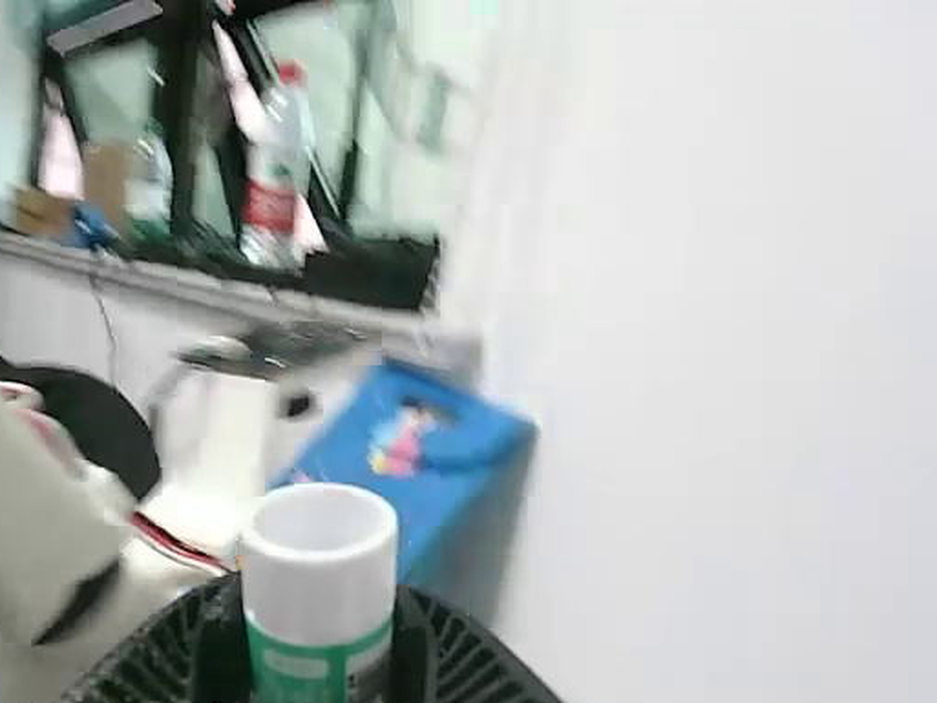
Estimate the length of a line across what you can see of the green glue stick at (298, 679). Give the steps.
True size: about 1.9 cm
Endpoints: (252, 679), (386, 679)
Size in pixels = 386 - 252 = 134 px
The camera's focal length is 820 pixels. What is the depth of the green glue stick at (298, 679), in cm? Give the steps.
Depth = focal length * true size / size in pixels = 820 * 1.9 / 134 = 11.6 cm
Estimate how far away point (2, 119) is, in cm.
282.7
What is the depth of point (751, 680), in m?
0.501
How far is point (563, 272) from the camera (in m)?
0.671
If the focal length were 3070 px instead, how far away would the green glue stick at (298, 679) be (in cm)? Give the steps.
Depth = focal length * true size / size in pixels = 3070 * 1.9 / 134 = 43.5 cm
